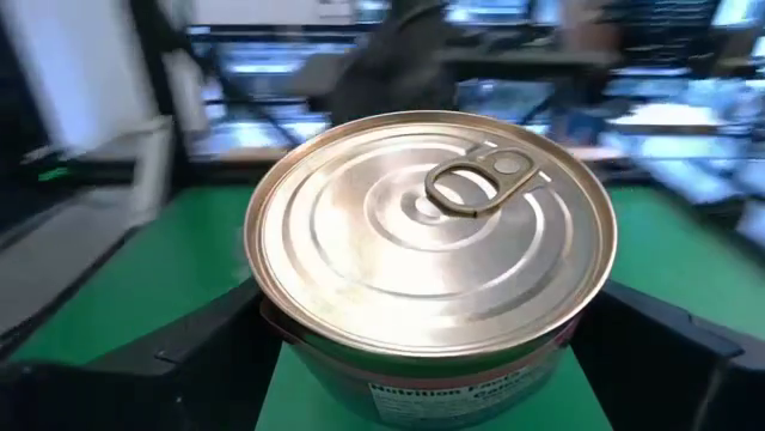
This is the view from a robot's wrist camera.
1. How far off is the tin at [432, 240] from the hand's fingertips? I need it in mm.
25 millimeters
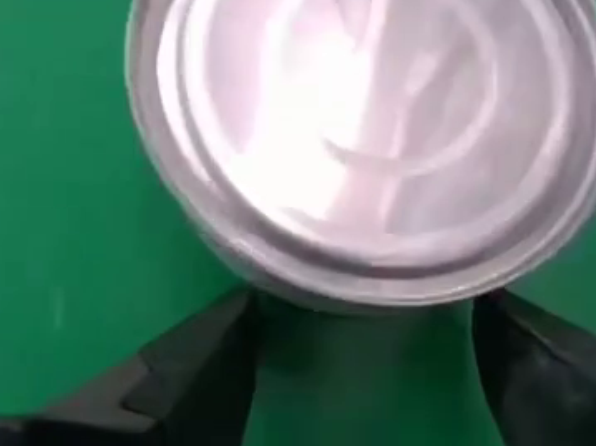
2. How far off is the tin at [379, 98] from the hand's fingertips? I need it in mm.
48 millimeters
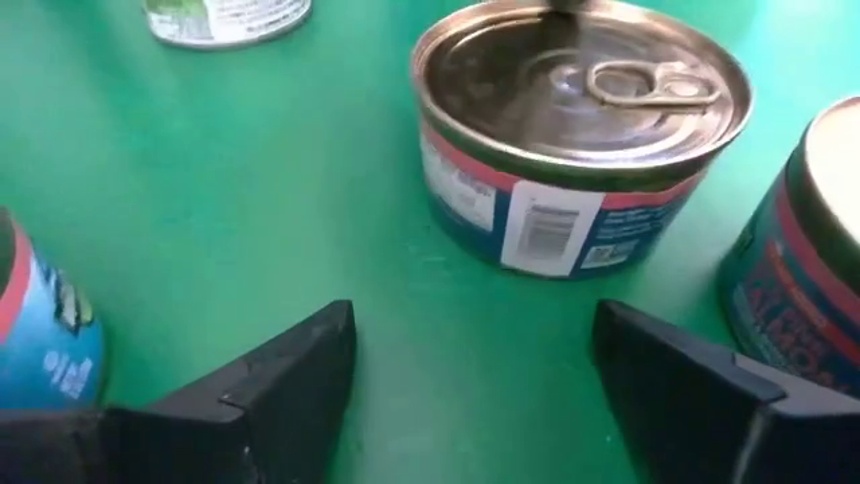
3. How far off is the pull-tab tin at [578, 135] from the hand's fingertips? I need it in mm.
49 millimeters
